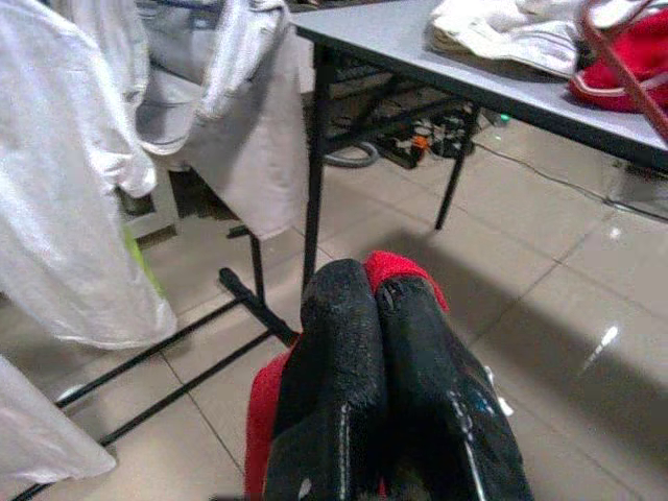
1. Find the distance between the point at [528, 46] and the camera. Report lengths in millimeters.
Looks like 471 mm.
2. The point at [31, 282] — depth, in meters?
Somewhere near 0.644 m.
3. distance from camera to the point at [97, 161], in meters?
0.501 m.
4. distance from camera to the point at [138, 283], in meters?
0.672 m, roughly.
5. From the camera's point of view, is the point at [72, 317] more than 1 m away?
Nope.
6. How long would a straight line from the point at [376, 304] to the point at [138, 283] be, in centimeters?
It comes to 67.9 cm.
